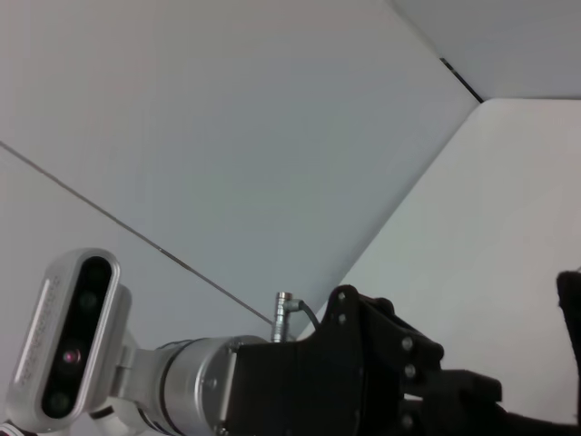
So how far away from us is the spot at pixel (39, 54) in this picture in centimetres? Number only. 55.1
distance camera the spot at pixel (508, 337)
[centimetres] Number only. 45.8
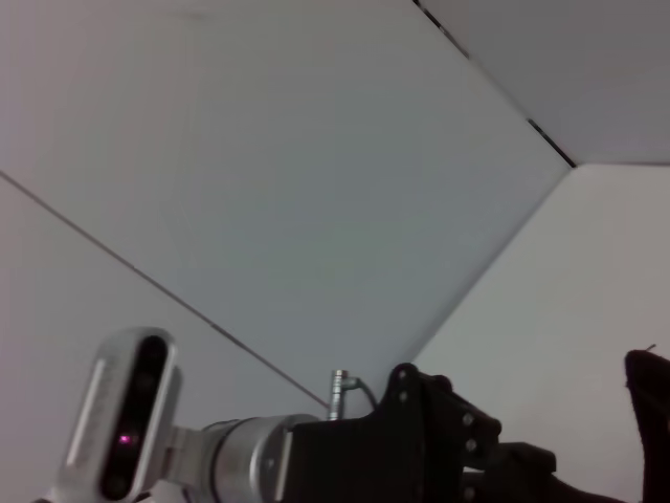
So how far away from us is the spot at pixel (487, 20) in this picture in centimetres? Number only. 60.7
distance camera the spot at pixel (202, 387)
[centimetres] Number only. 68.4
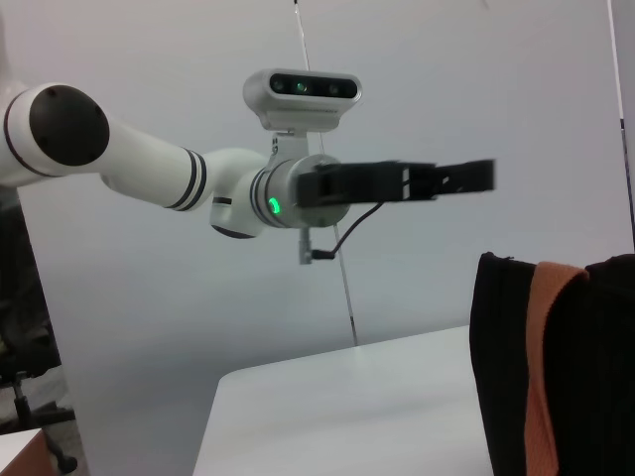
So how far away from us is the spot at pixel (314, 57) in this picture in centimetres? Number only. 76.7
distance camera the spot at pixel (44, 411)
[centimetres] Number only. 244.6
